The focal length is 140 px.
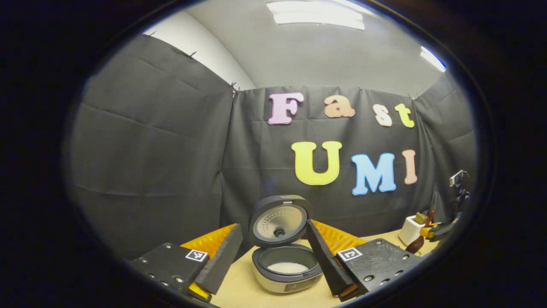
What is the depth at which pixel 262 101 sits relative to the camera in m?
1.13

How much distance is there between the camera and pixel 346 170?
79.9 centimetres

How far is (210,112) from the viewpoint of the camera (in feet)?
3.07

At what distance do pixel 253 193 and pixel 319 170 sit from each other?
48.6cm

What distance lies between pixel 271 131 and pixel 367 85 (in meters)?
2.43

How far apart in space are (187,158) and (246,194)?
49.2 cm

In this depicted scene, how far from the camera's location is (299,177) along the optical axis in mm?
865

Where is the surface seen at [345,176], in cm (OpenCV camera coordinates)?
(46.8, 15.5, 79.2)

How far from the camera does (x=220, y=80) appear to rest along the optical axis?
1044 mm

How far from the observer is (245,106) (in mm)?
1158

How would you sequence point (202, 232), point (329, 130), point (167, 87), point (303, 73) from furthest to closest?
1. point (303, 73)
2. point (329, 130)
3. point (202, 232)
4. point (167, 87)

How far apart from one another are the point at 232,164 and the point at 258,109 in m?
0.57

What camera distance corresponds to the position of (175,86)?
60.3 cm

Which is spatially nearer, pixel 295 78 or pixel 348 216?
pixel 348 216

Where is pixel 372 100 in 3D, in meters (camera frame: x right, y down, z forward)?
(0.858, -0.534, 0.866)

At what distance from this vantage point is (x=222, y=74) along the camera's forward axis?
1.59 metres

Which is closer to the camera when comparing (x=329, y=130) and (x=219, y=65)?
(x=329, y=130)
